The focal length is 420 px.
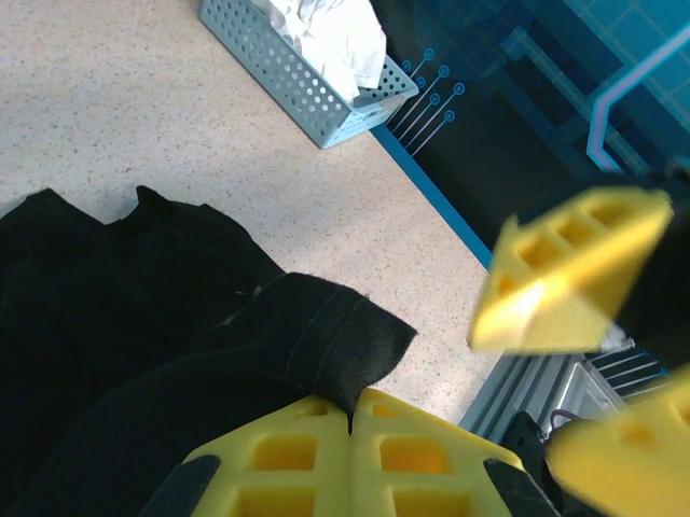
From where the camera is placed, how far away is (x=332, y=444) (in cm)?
6.7

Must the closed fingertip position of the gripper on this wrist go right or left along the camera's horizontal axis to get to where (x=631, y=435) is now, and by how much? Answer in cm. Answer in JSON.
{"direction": "right", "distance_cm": 5.5}

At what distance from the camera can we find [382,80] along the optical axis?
26.95 inches

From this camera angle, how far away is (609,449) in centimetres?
8.1

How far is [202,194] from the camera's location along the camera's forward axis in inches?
17.53

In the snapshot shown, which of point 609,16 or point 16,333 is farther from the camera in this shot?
point 609,16

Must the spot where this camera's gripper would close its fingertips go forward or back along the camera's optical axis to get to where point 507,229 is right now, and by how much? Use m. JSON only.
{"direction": "forward", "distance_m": 0.038}

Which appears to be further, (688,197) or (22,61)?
(22,61)

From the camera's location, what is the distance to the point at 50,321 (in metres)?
0.253

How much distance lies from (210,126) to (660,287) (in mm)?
483

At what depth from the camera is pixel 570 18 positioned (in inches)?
20.68

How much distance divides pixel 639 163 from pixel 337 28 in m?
0.460

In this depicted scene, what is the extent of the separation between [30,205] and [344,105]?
14.00 inches

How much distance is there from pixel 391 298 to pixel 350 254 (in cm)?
7.3

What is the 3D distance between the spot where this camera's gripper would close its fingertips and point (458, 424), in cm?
41.8

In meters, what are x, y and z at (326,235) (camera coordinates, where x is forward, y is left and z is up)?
(0.509, 0.023, 0.027)

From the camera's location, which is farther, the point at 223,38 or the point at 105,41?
the point at 223,38

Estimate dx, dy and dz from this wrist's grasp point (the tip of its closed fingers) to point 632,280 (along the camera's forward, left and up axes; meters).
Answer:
(0.034, -0.087, 0.027)

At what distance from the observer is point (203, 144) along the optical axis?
48.2cm

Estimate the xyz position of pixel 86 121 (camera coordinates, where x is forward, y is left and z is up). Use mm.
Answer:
(417, 259, 137)

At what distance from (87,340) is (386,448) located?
0.250 metres

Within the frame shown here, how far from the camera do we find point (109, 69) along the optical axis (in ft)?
1.531

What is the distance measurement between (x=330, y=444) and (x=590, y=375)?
0.711 meters

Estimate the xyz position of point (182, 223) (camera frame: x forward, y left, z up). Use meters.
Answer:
(0.353, 0.137, 0.029)

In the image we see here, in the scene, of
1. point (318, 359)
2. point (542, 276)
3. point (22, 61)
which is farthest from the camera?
point (22, 61)

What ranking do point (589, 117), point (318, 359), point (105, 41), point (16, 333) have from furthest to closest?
point (589, 117) → point (105, 41) → point (16, 333) → point (318, 359)

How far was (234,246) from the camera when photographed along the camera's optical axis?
0.369 meters
